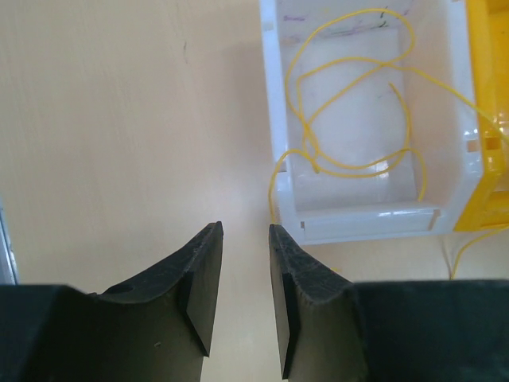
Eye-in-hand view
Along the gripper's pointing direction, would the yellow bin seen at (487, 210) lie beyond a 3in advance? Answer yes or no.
No.

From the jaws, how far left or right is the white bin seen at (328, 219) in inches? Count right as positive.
+2.2

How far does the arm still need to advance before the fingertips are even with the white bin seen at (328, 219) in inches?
1.7

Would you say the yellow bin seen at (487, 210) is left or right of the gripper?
right

